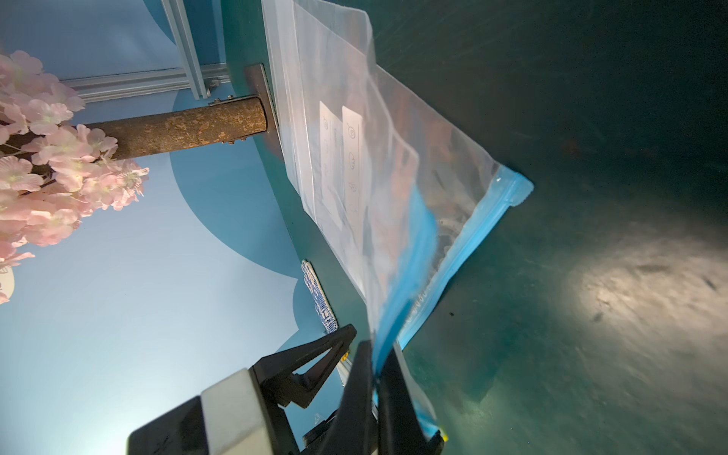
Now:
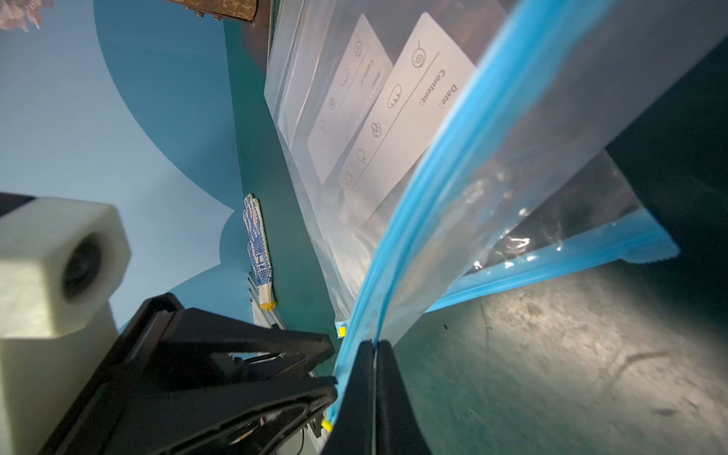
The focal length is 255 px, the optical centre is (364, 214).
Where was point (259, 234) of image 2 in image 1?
[318, 292]
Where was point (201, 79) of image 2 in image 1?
[247, 184]
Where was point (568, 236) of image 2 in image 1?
[477, 203]
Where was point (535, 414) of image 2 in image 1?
[529, 364]
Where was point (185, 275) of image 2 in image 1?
[272, 346]
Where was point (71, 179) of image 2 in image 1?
[179, 292]
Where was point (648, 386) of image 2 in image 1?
[572, 300]
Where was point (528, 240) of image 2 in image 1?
[459, 217]
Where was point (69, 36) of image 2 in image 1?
[161, 192]
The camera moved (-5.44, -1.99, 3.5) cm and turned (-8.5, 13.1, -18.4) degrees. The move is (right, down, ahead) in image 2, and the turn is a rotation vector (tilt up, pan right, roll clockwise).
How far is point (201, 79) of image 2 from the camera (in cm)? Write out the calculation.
In image 1: (247, 184)
Lens distortion: small, but non-square pixels can throw off triangulation
Estimated depth ≈ 56.3 cm
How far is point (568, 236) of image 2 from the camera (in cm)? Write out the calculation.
In image 1: (477, 203)
Lens distortion: small
Without the rotation = (477, 203) rotated by (8.5, -13.1, 18.4) degrees = (418, 193)
Disparity in x = 418 − 568 = -150 px
Pixels from centre = 418 − 364 = 54 px
Depth = (focal length × move right − pixels from centre × move ahead) ÷ disparity = (255 × (-5.44) − 54 × 3.5) ÷ (-150) = (-1387.2 − 189) ÷ (-150) = -1576.2 ÷ (-150) = 10.5 cm
